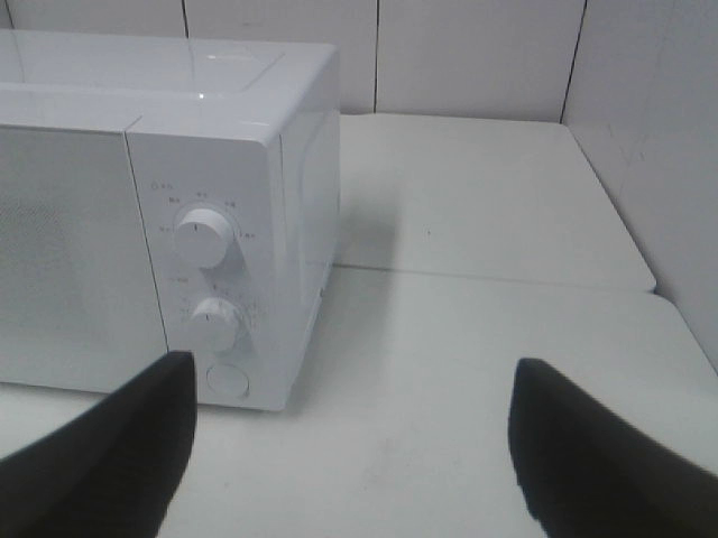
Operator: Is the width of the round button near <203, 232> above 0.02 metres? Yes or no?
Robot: Yes.
